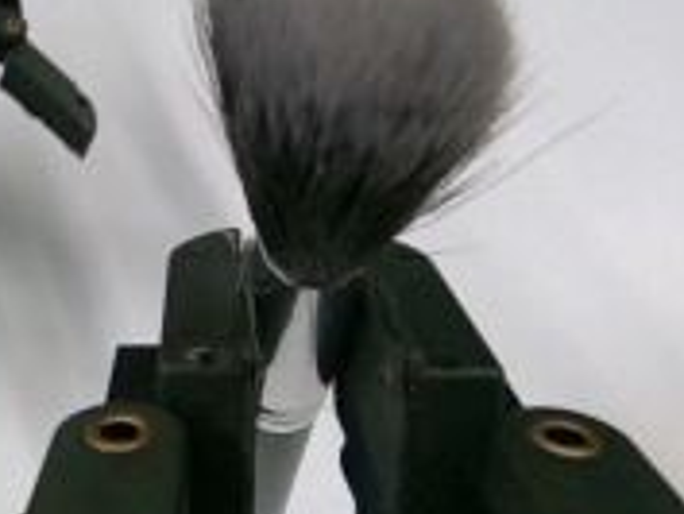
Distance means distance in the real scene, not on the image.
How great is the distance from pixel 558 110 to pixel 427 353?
0.360m

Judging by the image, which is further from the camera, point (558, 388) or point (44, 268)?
point (44, 268)

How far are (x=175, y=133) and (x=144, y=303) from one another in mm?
104

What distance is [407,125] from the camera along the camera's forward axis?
7.2 cm

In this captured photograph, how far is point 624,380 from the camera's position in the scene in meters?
0.327

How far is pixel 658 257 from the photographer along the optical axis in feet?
1.186

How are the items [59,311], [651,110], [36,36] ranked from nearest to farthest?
[59,311], [651,110], [36,36]

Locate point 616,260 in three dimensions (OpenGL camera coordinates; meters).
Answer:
(0.109, -0.001, -0.361)

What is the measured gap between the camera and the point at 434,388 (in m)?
0.076

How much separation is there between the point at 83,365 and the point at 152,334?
1.23 inches

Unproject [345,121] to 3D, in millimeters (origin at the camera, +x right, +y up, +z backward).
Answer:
(0, 11, -71)

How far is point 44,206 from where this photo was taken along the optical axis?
1.280 feet

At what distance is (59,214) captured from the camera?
1.271 ft

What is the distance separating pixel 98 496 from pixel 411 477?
0.030m

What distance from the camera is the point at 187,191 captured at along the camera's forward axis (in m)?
0.394

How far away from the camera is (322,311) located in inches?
3.61

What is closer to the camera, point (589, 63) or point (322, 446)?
point (322, 446)
